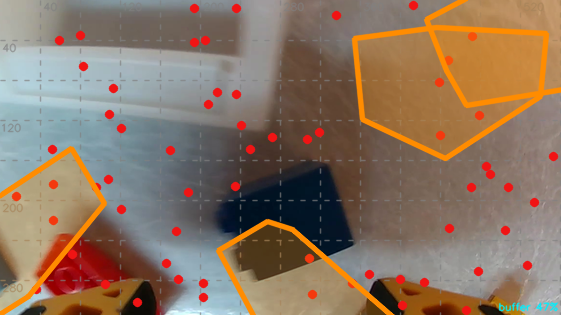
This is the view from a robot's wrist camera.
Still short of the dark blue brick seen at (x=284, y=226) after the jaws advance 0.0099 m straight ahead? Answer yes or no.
Yes
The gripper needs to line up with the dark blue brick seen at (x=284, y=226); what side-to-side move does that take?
It's 0.008 m to the right.
